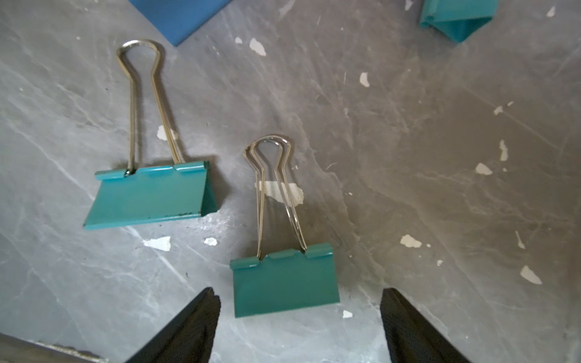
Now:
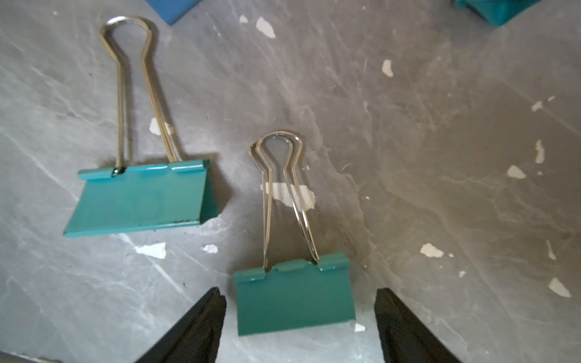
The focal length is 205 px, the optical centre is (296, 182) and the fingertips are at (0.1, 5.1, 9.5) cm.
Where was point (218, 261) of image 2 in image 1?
[217, 253]
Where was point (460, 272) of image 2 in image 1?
[438, 261]
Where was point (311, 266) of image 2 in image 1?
[299, 254]
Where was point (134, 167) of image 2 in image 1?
[143, 168]
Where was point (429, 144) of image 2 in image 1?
[404, 145]
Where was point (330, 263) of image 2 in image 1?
[316, 251]
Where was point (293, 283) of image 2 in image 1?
[283, 269]
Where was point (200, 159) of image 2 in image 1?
[201, 160]
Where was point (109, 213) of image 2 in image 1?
[123, 207]
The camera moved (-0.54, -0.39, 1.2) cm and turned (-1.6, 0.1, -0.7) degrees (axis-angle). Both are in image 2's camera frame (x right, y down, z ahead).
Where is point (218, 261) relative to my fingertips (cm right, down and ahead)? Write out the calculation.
Match in image 1: (217, 253)
Lens distortion: small
Without the rotation = (217, 253) rotated by (1.6, -0.1, 0.7) degrees = (216, 246)
Parallax in y = 246 - 261 = -15 px
Pixels from centre = 246 - 182 = 64 px
Depth = (focal length · move down - pixels from centre · move ahead) / parallax = (205 · (-0.39) - 64 · 1.2) / (-15) = (-79.95 - 76.8) / (-15) = -156.75 / (-15) = 10.4 cm
Right of the camera ≈ -4.0 cm
Down from the camera ≈ 3.8 cm
Offset = (right, down, depth) - fingertips = (-4.0, 3.8, 10.4) - (0.1, 5.1, 9.5) = (-4.1, -1.3, 0.9) cm
Would the fingertips close on that exact spot? maybe
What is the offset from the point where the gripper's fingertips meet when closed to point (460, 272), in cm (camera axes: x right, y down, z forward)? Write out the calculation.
Match in image 1: (438, 261)
Lens distortion: small
Without the rotation = (438, 261) rotated by (1.6, -0.1, 0.7) degrees = (435, 256)
Parallax in x = 435 - 460 = -25 px
Pixels from centre = 435 - 296 = 139 px
Depth = (focal length · move right - pixels from centre · move ahead) / parallax = (205 · (-0.54) - 139 · 1.2) / (-25) = (-110.7 - 166.8) / (-25) = -277.5 / (-25) = 11.1 cm
Right of the camera ≈ 8.9 cm
Down from the camera ≈ 4.6 cm
Offset = (right, down, depth) - fingertips = (8.9, 4.6, 11.1) - (0.1, 5.1, 9.5) = (8.8, -0.5, 1.6) cm
Would the fingertips close on that exact spot? no
